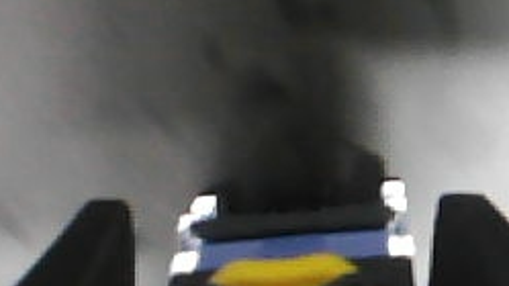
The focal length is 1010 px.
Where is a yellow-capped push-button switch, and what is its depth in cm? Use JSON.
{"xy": [297, 274], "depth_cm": 11.5}
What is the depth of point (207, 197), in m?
0.15
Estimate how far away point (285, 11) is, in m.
0.15
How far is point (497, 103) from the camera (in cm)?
15.2
